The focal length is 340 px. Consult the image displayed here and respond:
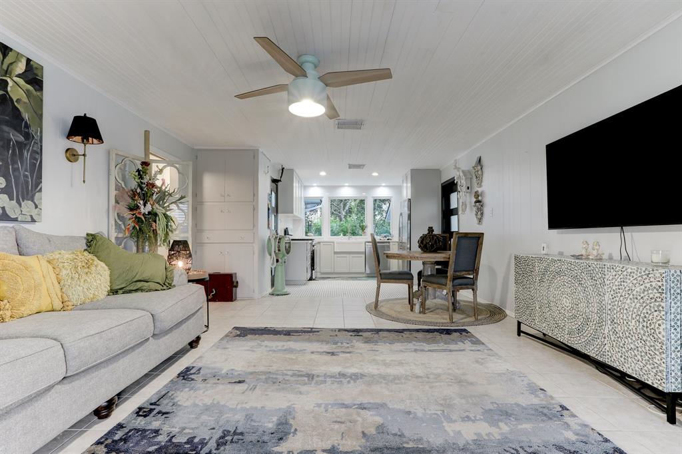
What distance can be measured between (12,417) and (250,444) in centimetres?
92

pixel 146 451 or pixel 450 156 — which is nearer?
pixel 146 451

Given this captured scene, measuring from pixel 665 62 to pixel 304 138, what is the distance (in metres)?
3.74

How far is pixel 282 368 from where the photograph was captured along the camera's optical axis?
2494mm

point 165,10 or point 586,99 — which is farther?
point 586,99

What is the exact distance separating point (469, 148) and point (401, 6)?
3845 millimetres

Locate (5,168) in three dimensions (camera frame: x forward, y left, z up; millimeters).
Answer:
(2270, 2219, 390)

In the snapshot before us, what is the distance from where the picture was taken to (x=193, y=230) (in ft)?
17.6

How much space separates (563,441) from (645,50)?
8.49 ft

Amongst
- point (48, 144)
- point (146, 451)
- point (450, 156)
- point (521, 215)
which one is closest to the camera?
point (146, 451)

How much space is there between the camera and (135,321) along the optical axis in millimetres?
2029

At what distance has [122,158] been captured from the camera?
3.52 meters

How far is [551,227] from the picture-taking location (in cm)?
331

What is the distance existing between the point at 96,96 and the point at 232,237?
2.65m

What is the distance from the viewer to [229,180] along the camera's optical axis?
540 centimetres

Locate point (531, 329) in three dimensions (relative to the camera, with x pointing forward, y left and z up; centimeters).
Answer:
(356, -197, -107)

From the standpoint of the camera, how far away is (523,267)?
326 cm

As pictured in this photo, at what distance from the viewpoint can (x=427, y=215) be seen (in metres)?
7.11

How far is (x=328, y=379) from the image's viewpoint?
90.2 inches

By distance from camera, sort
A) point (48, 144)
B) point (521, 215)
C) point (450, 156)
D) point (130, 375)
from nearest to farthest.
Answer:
point (130, 375), point (48, 144), point (521, 215), point (450, 156)

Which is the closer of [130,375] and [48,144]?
[130,375]

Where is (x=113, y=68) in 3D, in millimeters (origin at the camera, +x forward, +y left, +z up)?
(2834, 1880, 1307)

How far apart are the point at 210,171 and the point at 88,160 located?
7.79 feet
